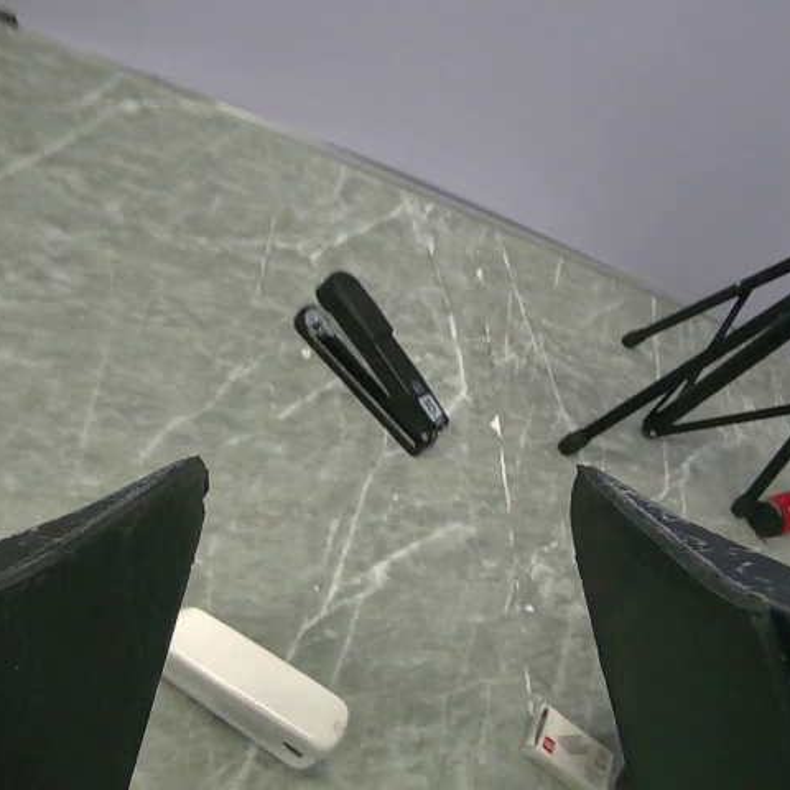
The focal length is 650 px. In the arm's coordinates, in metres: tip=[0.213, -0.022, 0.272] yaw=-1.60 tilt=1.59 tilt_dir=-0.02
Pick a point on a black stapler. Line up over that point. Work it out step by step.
Black stapler: at (374, 364)
Going straight down, the gripper lands at: (168, 726)
Offset right in the picture: about 0.082 m
Offset up in the picture: about 0.255 m
Picture right, in the arm's axes = (cos(yaw), sin(yaw)) = (cos(-1.60), sin(-1.60)) = (-0.029, -1.000)
Picture up, in the arm's axes = (-sin(yaw), cos(yaw)) = (1.000, -0.029)
Move = offset right * picture right + offset up * picture up = 0.082 * (-0.029, -1.000) + 0.255 * (1.000, -0.029) = (0.253, -0.089) m
Target = tip + move = (0.213, -0.022) + (0.253, -0.089) = (0.466, -0.111) m
Distance to move = sqrt(0.253^2 + (-0.089)^2) = 0.268 m
Lined up before the move (within 0.02 m)? 0.268 >= 0.02, so no
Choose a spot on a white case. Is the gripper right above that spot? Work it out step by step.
White case: at (250, 708)
Going straight down, the gripper lands at: (168, 726)
Offset right in the picture: about 0.031 m
Offset up in the picture: about 0.004 m
Picture right, in the arm's axes = (cos(yaw), sin(yaw)) = (cos(-1.60), sin(-1.60)) = (-0.029, -1.000)
Picture up, in the arm's axes = (-sin(yaw), cos(yaw)) = (1.000, -0.029)
Move = offset right * picture right + offset up * picture up = 0.031 * (-0.029, -1.000) + 0.004 * (1.000, -0.029) = (0.003, -0.031) m
Target = tip + move = (0.213, -0.022) + (0.003, -0.031) = (0.216, -0.053) m
Distance to move = sqrt(0.003^2 + (-0.031)^2) = 0.031 m
Lined up (within 0.02 m)? 0.031 >= 0.02, so no
